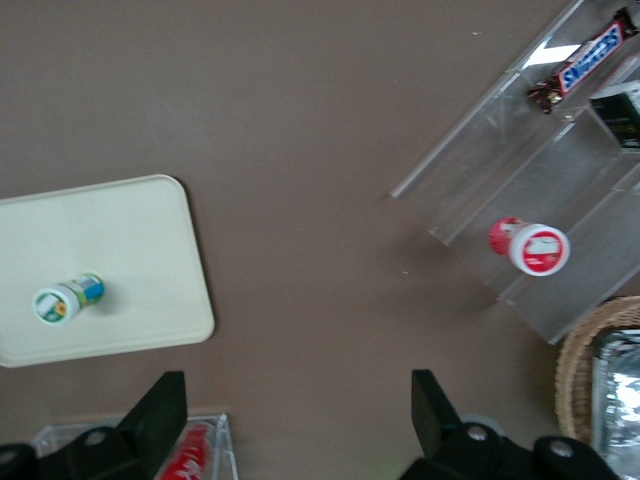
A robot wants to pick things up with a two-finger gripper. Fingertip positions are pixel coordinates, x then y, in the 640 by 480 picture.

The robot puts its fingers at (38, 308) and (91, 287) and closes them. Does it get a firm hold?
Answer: Yes

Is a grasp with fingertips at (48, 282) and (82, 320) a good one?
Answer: Yes

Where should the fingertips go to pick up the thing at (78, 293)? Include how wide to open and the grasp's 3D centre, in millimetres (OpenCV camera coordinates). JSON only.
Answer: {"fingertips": [[51, 278], [80, 323]], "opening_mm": 75, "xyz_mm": [-371, 87, 548]}

